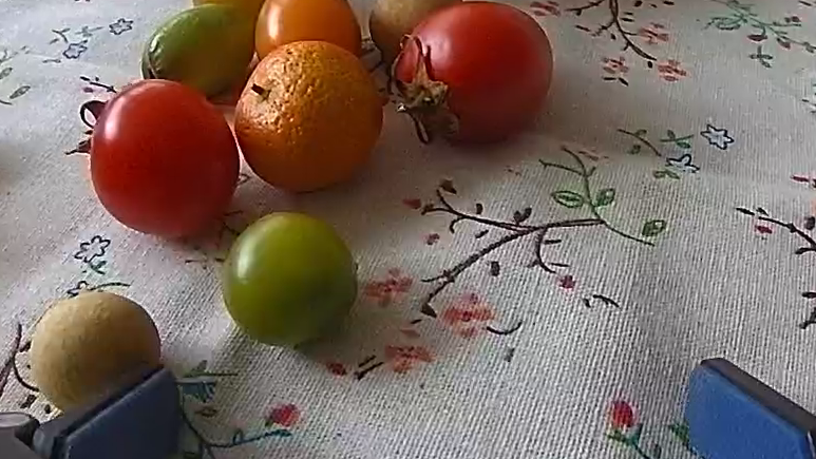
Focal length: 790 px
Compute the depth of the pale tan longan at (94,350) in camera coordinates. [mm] 140
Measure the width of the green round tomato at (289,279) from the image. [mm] 27
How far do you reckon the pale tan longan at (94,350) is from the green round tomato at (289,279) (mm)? 41
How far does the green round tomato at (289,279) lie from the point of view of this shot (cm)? 14.9
